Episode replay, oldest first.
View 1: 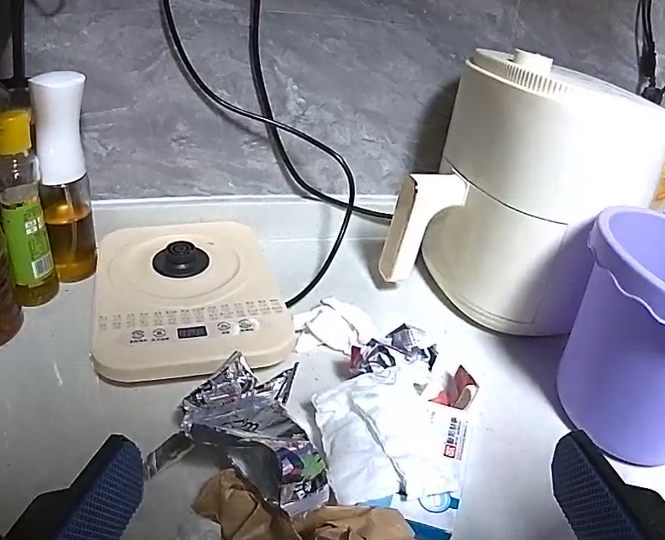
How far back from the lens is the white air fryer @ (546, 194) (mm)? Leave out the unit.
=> 416
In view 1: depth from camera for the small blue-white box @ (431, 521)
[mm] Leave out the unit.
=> 288
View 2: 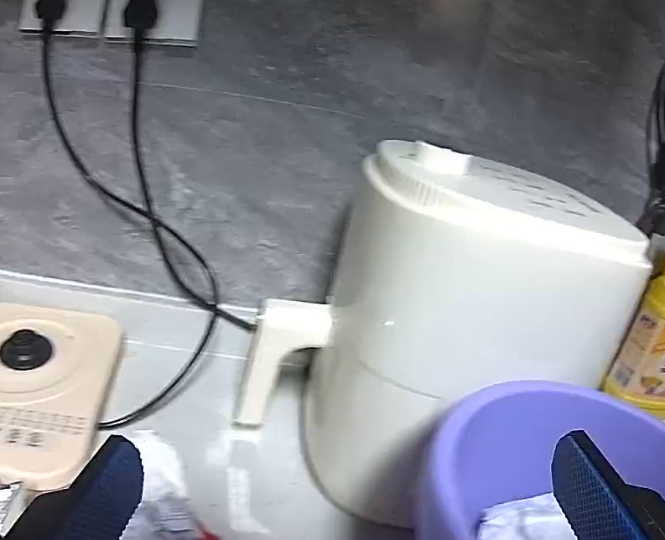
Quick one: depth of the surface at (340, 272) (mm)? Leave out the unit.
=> 387
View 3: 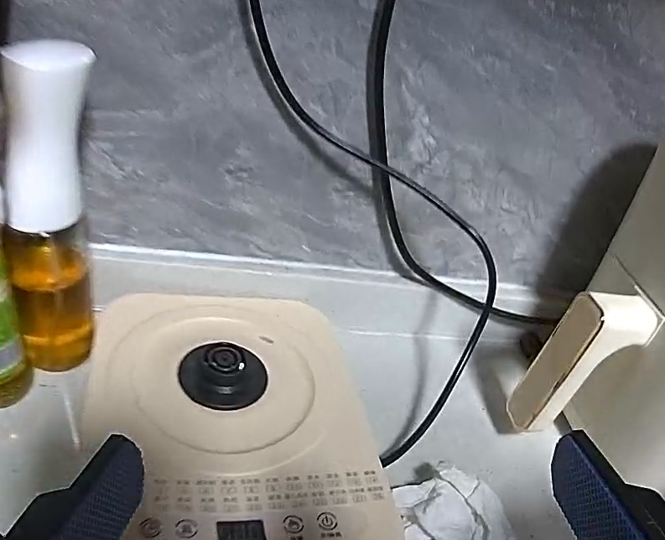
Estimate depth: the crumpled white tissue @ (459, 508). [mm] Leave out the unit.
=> 273
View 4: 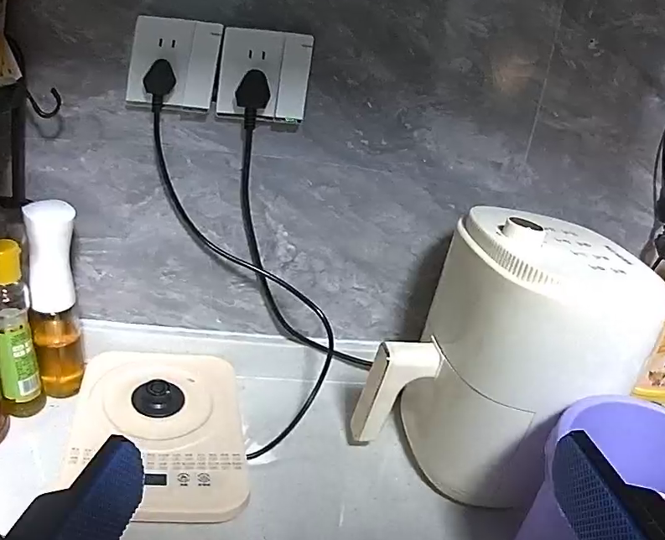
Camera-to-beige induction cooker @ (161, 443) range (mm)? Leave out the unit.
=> 443
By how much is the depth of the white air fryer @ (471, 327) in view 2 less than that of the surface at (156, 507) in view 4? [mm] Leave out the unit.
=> 90
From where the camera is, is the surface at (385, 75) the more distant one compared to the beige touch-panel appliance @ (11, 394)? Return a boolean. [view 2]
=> true
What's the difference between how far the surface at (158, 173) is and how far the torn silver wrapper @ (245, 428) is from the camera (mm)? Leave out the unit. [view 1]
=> 257
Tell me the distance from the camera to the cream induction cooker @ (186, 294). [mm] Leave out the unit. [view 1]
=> 450
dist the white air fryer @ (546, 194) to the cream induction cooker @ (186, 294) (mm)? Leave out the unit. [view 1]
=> 328
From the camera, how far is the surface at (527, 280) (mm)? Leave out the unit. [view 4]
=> 384
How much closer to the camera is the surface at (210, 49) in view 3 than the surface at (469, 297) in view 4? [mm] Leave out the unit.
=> 140
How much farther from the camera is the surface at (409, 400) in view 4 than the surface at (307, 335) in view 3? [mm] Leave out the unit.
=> 175
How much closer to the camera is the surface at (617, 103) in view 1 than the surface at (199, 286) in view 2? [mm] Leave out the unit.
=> 134
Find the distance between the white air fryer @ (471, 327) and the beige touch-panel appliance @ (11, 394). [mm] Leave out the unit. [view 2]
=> 359
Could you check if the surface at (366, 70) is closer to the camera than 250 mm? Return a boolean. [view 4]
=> false
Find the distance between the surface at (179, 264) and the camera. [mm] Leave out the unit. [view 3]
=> 371
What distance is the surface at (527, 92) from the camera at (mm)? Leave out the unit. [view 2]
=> 459
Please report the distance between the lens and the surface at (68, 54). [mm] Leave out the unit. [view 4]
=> 429
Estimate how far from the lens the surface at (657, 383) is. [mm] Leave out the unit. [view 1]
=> 314
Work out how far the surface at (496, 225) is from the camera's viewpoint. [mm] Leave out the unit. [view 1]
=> 455
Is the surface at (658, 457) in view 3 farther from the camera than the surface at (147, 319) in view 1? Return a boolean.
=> false
